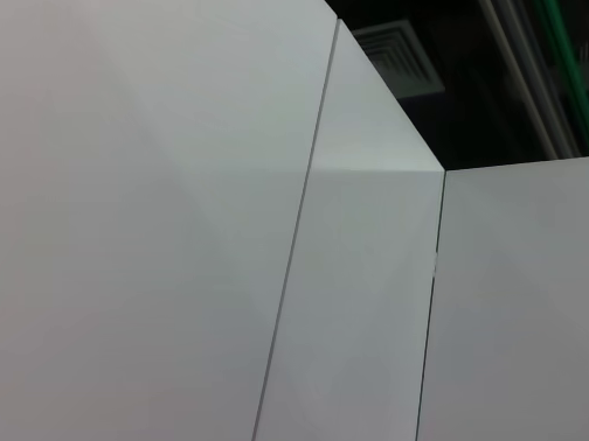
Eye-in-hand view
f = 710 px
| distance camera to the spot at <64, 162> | 54.2 centimeters |
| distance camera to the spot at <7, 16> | 51.4 centimeters |
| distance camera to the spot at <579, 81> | 270.5 centimeters |
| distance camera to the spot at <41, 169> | 52.5 centimeters |
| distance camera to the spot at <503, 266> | 104.0 centimeters |
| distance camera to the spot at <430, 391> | 101.2 centimeters |
